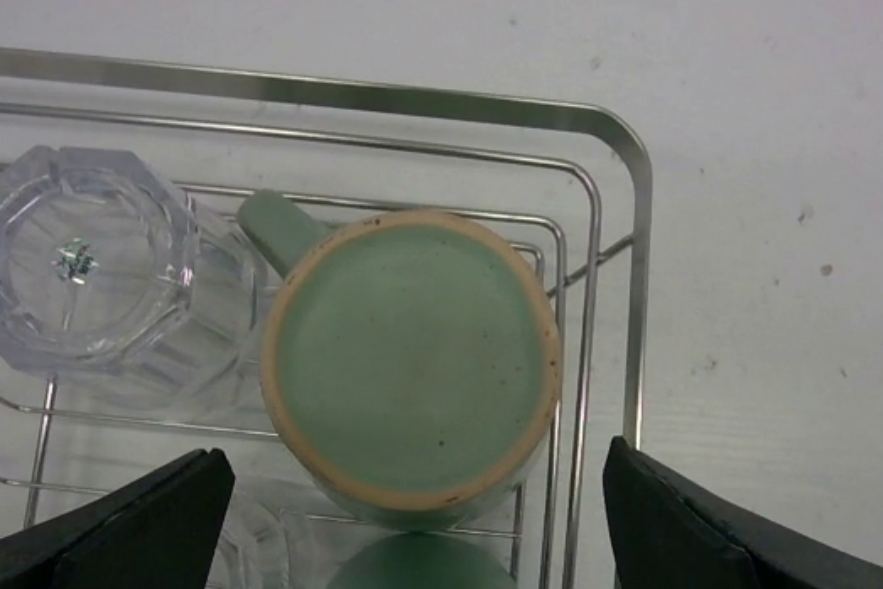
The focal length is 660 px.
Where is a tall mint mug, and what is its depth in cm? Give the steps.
Position in the image: (412, 345)
Opposite edges: (260, 373), (556, 331)
Apparent span = √((556 − 260)² + (373 − 331)²) = 299 px
Actual span ≈ 7.1 cm
Distance from the camera = focal length × actual span / apparent span = 660 × 7.1 / 299 = 15.7 cm
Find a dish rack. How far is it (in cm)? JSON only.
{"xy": [308, 137], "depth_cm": 29.7}
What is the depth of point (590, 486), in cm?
28.4
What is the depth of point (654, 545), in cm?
11.7
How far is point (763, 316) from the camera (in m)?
0.292
